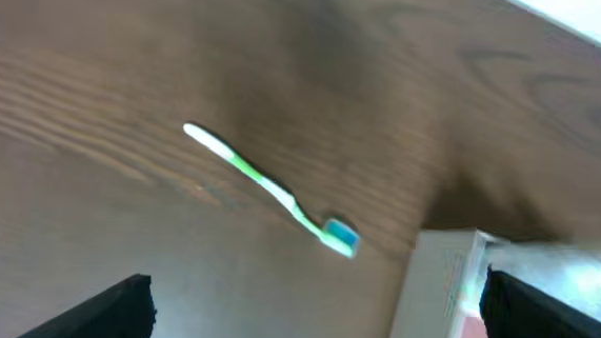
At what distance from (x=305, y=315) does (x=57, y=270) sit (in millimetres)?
205

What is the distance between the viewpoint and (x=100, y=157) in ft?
0.95

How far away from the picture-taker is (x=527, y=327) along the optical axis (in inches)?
2.75

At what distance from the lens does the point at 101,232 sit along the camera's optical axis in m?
0.28

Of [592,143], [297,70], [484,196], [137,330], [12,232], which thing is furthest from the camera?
[592,143]

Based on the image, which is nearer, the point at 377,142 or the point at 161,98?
the point at 161,98

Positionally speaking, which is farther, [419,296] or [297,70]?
[297,70]

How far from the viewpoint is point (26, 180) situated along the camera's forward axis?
0.909 ft

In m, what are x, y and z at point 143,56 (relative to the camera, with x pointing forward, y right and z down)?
(0.312, -0.141, -0.102)

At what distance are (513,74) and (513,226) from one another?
181mm

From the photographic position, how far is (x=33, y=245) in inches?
10.66

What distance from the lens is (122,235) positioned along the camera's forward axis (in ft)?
0.94

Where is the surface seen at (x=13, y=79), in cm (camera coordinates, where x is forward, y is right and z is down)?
(28.7, -23.7, -7.4)

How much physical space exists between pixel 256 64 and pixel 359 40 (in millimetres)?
115

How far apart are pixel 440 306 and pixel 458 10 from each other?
0.33 meters

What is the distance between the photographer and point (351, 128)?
1.126ft

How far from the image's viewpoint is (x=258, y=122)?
324mm

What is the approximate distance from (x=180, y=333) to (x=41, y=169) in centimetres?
17.5

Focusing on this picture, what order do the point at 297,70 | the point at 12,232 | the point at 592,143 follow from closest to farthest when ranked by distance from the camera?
the point at 12,232
the point at 297,70
the point at 592,143

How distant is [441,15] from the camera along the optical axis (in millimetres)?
390

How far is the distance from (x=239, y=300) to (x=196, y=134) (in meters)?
0.15

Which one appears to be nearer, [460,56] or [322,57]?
[322,57]

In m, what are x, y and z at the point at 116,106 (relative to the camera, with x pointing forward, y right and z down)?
(0.300, -0.160, -0.054)
